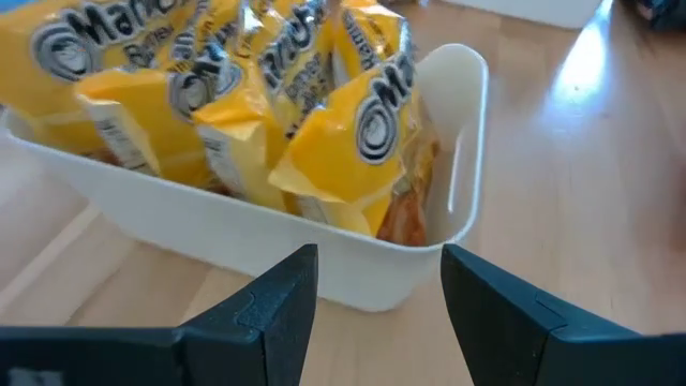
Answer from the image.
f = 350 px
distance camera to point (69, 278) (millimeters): 182
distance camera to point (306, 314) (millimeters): 87
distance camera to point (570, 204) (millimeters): 229
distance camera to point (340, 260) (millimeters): 134
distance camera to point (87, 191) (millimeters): 151
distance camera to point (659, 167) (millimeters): 255
